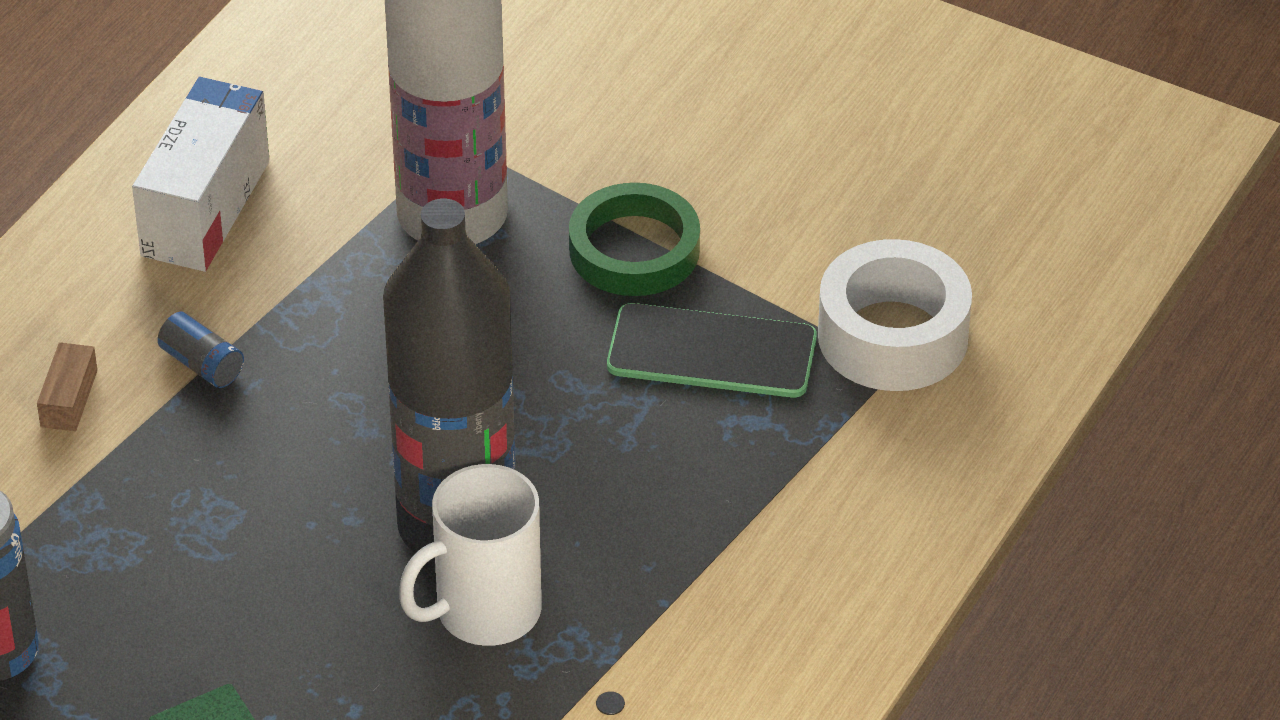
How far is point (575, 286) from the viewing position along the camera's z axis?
10.225 ft

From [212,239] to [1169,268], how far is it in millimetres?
746

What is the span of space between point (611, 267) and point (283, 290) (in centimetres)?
25.5

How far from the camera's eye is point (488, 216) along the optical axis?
3.14m

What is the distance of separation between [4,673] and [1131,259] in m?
0.94

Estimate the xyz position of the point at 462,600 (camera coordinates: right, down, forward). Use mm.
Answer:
(-125, 170, 2836)

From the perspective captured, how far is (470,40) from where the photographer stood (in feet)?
9.84

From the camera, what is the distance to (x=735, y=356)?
120.19 inches

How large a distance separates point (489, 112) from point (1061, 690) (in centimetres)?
106.3

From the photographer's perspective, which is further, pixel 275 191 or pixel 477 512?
pixel 275 191

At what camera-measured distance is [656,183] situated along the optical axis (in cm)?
319.9

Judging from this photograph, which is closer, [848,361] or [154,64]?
[848,361]

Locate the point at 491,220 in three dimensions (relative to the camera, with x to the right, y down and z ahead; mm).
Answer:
(-116, -109, 3144)

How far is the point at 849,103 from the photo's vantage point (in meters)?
3.27

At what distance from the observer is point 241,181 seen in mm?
3160

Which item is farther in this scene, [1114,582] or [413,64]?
[1114,582]

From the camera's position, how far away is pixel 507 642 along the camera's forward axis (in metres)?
2.87
